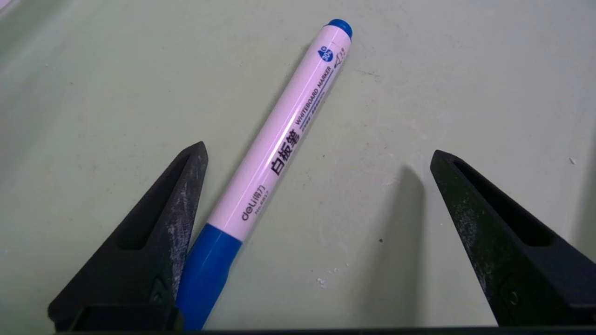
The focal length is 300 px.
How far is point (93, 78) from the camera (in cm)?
11.2
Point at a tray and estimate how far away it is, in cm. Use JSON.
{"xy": [419, 70], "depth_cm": 13.1}
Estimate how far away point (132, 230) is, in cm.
7.7
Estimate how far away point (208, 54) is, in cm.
12.0
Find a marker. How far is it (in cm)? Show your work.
Position in the image: (274, 158)
Opposite edges: (241, 162), (278, 181)
Size in pixels = √((278 - 241)² + (181 - 162)²) = 42 px
Real size ≈ 1.4 cm
Distance = focal length · real size / size in pixels = 300 · 1.4 / 42 = 10.0 cm
